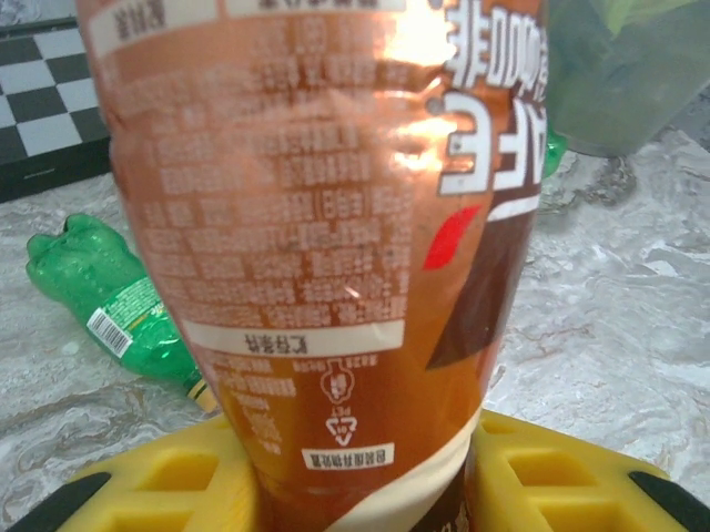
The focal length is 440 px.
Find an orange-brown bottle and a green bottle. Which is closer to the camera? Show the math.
Orange-brown bottle: pixel (328, 161), depth ~ 4.8 cm
Green bottle: pixel (84, 268), depth ~ 27.8 cm
Depths: 4.8 < 27.8
Closer to the camera: orange-brown bottle
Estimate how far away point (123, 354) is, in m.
0.27
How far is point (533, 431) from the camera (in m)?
0.07
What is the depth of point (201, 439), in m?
0.07
